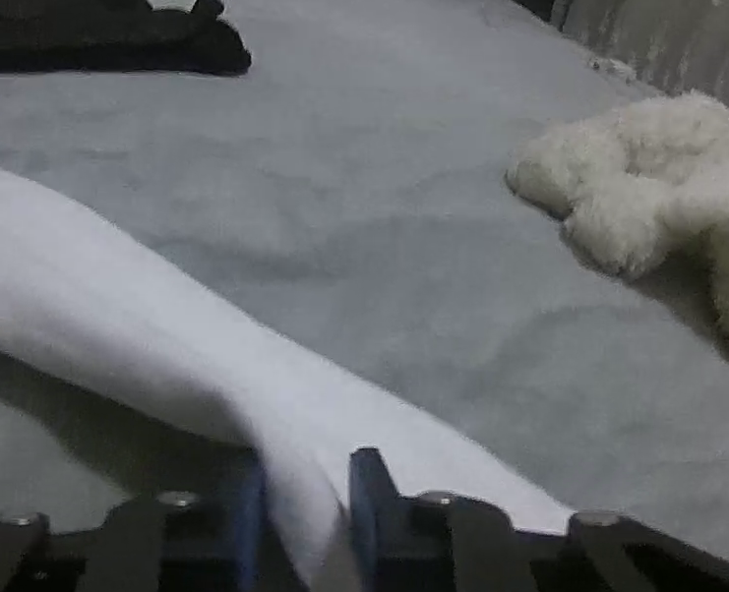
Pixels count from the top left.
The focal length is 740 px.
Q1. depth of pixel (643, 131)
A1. Roughly 484mm

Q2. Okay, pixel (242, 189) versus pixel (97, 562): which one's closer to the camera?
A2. Pixel (97, 562)

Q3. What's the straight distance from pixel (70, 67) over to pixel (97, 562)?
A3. Roughly 429mm

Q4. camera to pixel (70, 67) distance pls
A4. Roughly 435mm

